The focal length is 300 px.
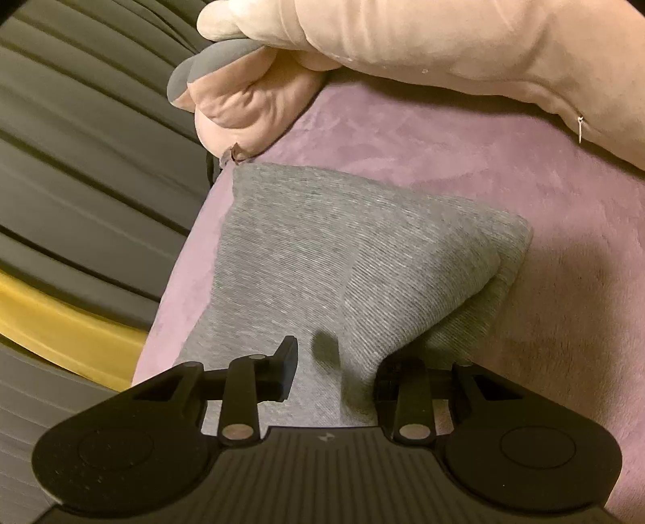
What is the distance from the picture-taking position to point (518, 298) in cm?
11.6

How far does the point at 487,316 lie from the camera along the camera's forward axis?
116mm

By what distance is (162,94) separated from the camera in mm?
805

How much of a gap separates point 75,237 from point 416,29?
1045mm

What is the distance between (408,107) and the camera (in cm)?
21.4

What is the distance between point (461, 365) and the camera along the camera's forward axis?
0.082 meters

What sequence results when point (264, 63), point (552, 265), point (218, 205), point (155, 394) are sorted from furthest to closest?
point (218, 205) → point (264, 63) → point (552, 265) → point (155, 394)

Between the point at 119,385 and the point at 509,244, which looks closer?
the point at 509,244

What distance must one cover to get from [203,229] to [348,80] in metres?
0.246

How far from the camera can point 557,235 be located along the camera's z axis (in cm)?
11.2

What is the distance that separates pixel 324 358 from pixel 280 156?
0.233 metres

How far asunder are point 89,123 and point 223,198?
0.830m

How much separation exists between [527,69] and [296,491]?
7.13 inches

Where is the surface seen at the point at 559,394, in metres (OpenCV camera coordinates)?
(0.099, 0.052, 0.086)

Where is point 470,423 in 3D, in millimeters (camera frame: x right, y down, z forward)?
(33, 34, 53)

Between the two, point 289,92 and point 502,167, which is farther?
point 289,92

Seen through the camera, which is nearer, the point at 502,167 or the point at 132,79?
the point at 502,167

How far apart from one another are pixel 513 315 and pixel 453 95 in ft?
0.576

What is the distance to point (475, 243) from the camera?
10.4cm

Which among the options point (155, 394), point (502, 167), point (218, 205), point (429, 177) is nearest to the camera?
point (155, 394)

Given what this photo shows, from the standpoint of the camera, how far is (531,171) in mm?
132

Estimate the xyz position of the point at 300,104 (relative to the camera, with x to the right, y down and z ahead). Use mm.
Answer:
(-26, -187, 302)

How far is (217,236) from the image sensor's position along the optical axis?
296 millimetres
